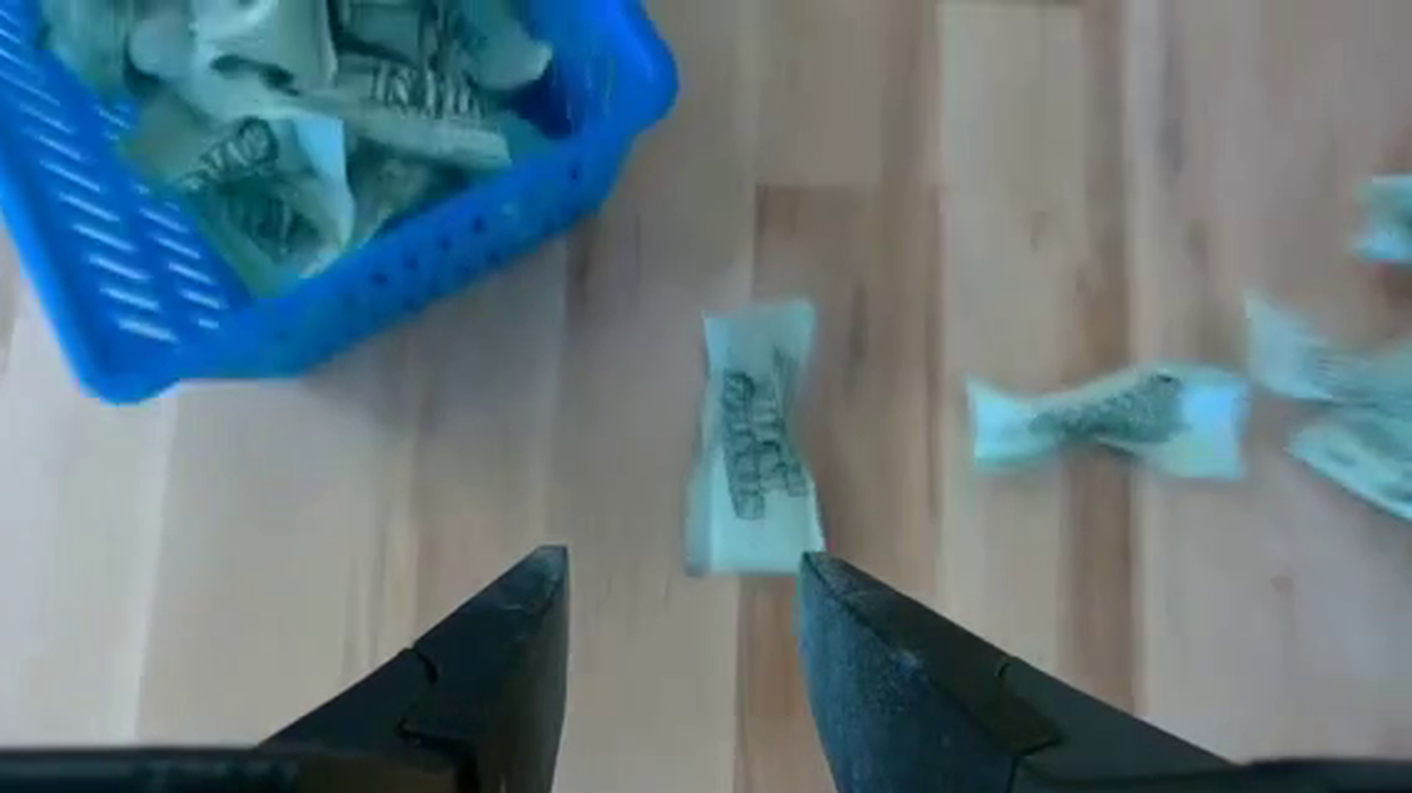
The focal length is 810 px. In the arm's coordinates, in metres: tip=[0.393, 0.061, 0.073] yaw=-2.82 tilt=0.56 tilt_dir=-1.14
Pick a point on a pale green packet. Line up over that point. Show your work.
Pale green packet: at (751, 530)
Where the gripper would land: (690, 606)
Gap right in the image ≈ 0.014 m
Gap up in the image ≈ 0.015 m
Image right, in the arm's axes = (cos(yaw), sin(yaw)) = (cos(-2.82), sin(-2.82)) = (-0.949, -0.316)
Image up, in the arm's axes = (-sin(yaw), cos(yaw)) = (0.316, -0.949)
Move = gap right · image right + gap up · image up = 0.014 · (-0.949, -0.316) + 0.015 · (0.316, -0.949) = (-0.009, -0.019) m
Goal = tip + move = (0.393, 0.061) + (-0.009, -0.019) = (0.384, 0.042) m
Distance to move = √((-0.009)² + (-0.019)²) = 0.021 m
Lined up already (within 0.02 m)? 0.021 ≥ 0.02, so no
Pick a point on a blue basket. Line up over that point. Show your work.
Blue basket: at (160, 321)
Where the gripper would land: (690, 606)
Gap right in the image ≈ -0.101 m
Gap up in the image ≈ 0.052 m
Image right, in the arm's axes = (cos(yaw), sin(yaw)) = (cos(-2.82), sin(-2.82)) = (-0.949, -0.316)
Image up, in the arm's axes = (-sin(yaw), cos(yaw)) = (0.316, -0.949)
Move = gap right · image right + gap up · image up = -0.101 · (-0.949, -0.316) + 0.052 · (0.316, -0.949) = (0.112, -0.017) m
Goal = tip + move = (0.393, 0.061) + (0.112, -0.017) = (0.505, 0.044) m
Distance to move = √(0.112² + (-0.017)²) = 0.113 m
Lined up already (within 0.02 m)? 0.113 ≥ 0.02, so no
